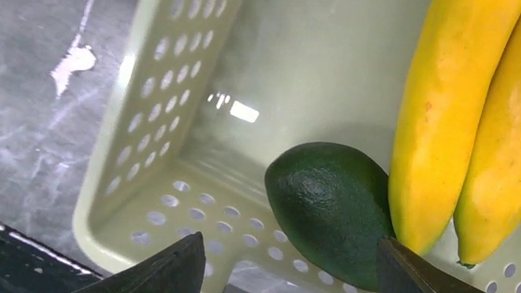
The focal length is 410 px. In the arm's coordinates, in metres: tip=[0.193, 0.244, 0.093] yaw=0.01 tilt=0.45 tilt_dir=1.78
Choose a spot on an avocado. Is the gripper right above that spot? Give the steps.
Avocado: pixel (324, 178)
Spot straight below the gripper: (300, 203)
Error right in the picture ≈ 0.010 m
Error up in the picture ≈ 0.011 m
Picture right, in the arm's axes = (cos(yaw), sin(yaw)) = (cos(0.01), sin(0.01)) = (1.000, 0.010)
Picture up, in the arm's axes = (-sin(yaw), cos(yaw)) = (-0.010, 1.000)
Move = error right * picture right + error up * picture up = 0.010 * (1.000, 0.010) + 0.011 * (-0.010, 1.000) = (0.010, 0.011) m
New position = tip + move = (0.193, 0.244) + (0.010, 0.011) = (0.203, 0.255) m
Distance to move = sqrt(0.010^2 + 0.011^2) = 0.015 m
Lined up (within 0.02 m)? 0.015 < 0.02, so yes
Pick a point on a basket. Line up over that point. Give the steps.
Basket: pixel (264, 66)
Spot straight below the gripper: (300, 203)
Error right in the picture ≈ -0.023 m
Error up in the picture ≈ 0.052 m
Picture right, in the arm's axes = (cos(yaw), sin(yaw)) = (cos(0.01), sin(0.01)) = (1.000, 0.010)
Picture up, in the arm's axes = (-sin(yaw), cos(yaw)) = (-0.010, 1.000)
Move = error right * picture right + error up * picture up = -0.023 * (1.000, 0.010) + 0.052 * (-0.010, 1.000) = (-0.024, 0.052) m
New position = tip + move = (0.193, 0.244) + (-0.024, 0.052) = (0.169, 0.296) m
Distance to move = sqrt((-0.024)^2 + 0.052^2) = 0.057 m
Lined up to begin with (within 0.02 m)? 0.057 >= 0.02, so no
